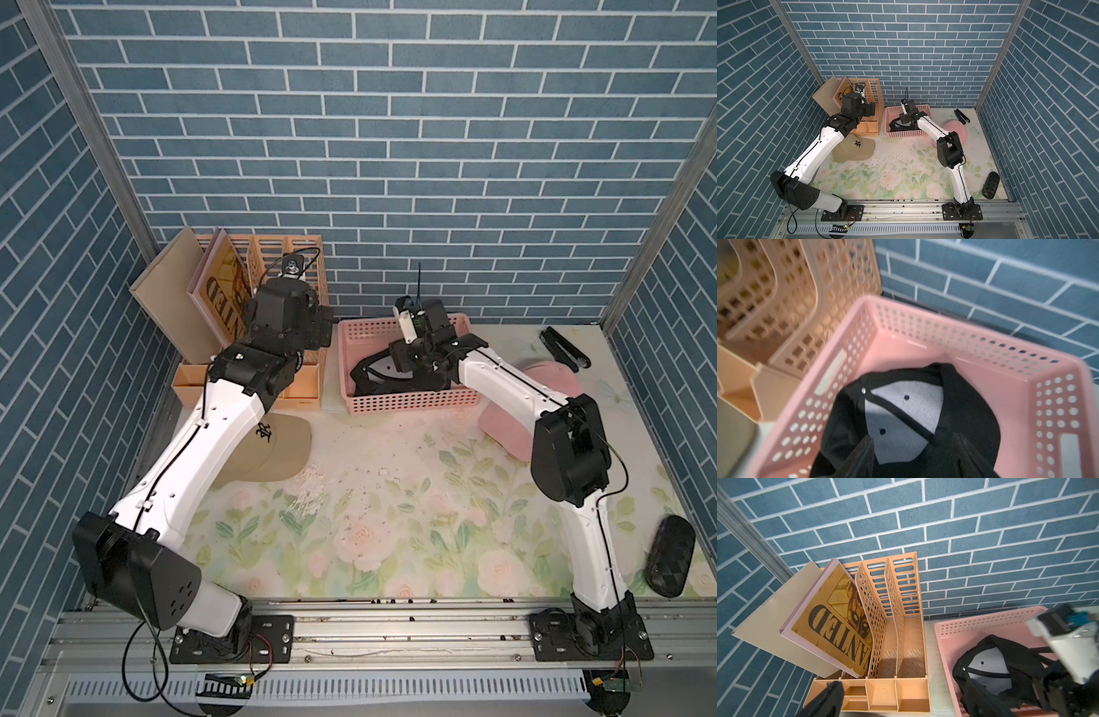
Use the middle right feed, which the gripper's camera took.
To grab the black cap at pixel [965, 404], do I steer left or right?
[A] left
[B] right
B
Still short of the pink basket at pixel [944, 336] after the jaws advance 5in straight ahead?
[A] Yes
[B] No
A
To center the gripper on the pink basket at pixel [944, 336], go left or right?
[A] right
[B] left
A
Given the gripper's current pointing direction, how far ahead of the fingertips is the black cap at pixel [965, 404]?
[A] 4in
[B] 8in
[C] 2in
A
